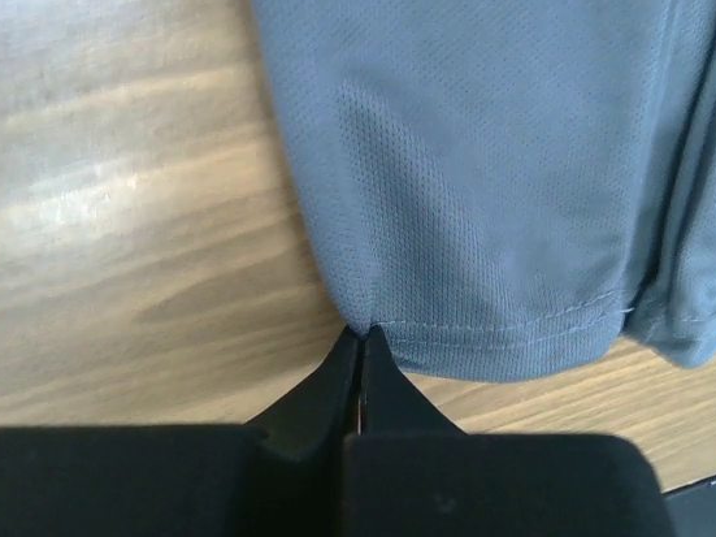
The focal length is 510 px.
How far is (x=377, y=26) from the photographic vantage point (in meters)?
0.109

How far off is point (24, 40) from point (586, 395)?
0.654 ft

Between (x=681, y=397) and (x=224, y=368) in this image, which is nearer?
(x=224, y=368)

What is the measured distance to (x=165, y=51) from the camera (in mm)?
105

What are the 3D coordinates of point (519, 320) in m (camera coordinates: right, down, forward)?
(0.048, 0.016, 0.149)

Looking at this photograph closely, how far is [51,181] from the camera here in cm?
11.3

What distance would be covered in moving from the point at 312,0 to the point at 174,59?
0.030m

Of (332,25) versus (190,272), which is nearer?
(332,25)

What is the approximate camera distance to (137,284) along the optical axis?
0.129 meters

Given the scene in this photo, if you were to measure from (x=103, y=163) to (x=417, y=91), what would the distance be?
72 millimetres

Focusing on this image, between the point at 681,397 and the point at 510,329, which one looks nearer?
the point at 510,329

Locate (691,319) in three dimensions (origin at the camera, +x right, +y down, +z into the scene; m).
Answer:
(0.108, 0.016, 0.157)

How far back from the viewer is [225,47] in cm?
10.6

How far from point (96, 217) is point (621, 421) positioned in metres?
0.204

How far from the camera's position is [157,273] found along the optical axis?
0.421 feet

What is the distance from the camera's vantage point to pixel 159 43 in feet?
0.340

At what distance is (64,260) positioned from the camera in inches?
4.81
